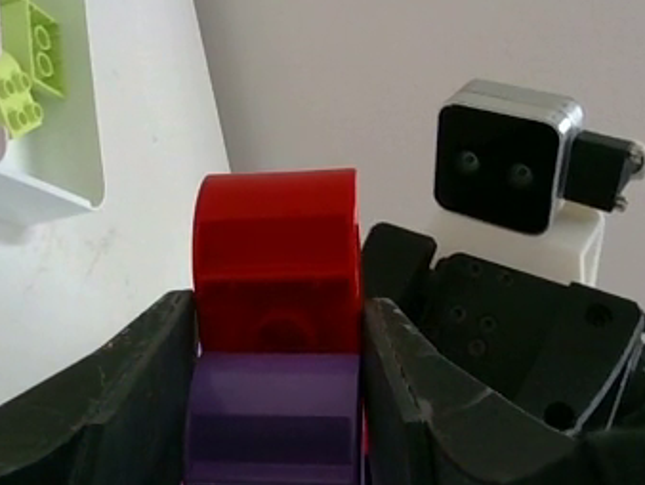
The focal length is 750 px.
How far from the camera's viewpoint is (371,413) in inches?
4.82

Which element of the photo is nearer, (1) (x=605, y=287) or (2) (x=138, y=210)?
(2) (x=138, y=210)

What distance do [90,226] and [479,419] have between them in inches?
16.23

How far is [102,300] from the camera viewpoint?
45.9 centimetres

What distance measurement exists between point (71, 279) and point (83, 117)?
0.09m

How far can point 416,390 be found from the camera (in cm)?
9.5

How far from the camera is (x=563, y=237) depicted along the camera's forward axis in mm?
246

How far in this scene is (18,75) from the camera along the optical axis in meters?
0.37

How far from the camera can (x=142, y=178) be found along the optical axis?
55.2cm

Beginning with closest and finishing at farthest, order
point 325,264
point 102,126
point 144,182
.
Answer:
1. point 325,264
2. point 102,126
3. point 144,182

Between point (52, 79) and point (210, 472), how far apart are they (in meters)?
0.33

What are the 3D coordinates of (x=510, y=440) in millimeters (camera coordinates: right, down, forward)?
(19, 20, 78)

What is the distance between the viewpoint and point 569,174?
0.25m

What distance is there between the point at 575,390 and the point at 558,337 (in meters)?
0.02

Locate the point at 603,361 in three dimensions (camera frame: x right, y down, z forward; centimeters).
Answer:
(7.6, 3.2, 20.2)

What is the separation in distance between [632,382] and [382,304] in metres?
0.16

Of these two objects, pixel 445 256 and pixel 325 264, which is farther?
pixel 445 256

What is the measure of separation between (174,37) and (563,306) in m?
0.56

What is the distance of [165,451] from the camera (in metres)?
0.11

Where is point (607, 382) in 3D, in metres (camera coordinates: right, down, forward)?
(0.076, 0.037, 0.200)

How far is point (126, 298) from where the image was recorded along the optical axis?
0.49m

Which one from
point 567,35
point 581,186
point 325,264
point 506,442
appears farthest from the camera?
point 567,35

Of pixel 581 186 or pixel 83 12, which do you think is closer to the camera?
pixel 581 186
